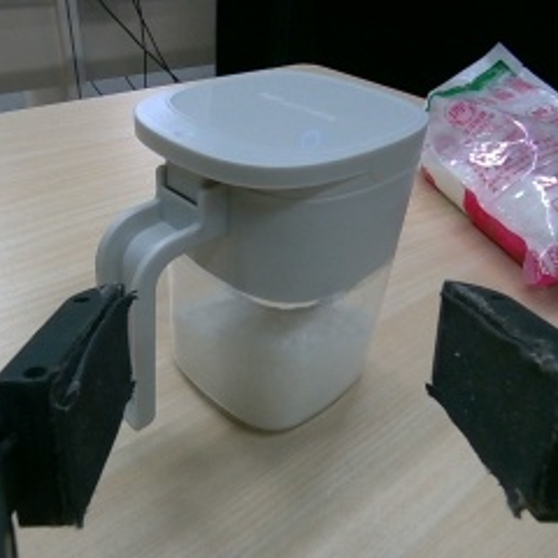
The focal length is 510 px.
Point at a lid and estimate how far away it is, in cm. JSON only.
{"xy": [282, 126], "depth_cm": 14.6}
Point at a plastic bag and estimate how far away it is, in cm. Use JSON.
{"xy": [510, 161], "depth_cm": 30.8}
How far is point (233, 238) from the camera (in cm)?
14.8
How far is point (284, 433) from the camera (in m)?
0.197
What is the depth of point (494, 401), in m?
0.081
